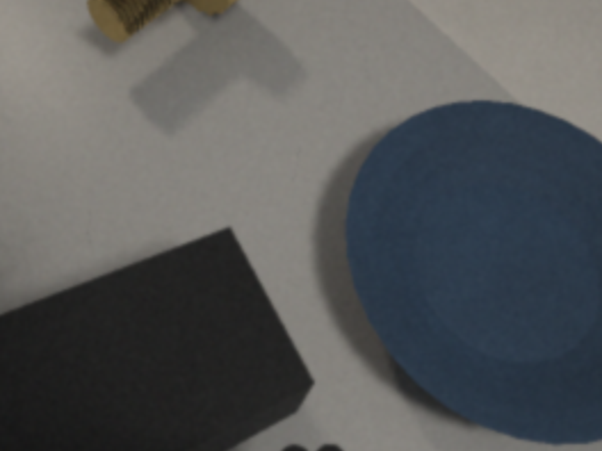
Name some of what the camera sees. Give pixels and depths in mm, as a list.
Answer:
- block [80,404]: 127 mm
- plate [523,272]: 216 mm

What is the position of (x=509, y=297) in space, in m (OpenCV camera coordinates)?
(0.091, 0.032, 0.209)

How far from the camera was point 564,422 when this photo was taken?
16.9 cm

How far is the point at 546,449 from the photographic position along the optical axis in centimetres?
18.2

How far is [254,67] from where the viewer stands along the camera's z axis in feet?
0.86

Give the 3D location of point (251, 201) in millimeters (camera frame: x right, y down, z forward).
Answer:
(-20, -9, 224)

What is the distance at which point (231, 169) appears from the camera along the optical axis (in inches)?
9.08

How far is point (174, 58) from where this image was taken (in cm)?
25.8

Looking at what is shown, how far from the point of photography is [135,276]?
0.14 meters

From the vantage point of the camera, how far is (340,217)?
8.84 inches

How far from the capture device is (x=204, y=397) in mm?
131

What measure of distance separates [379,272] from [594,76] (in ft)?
0.67
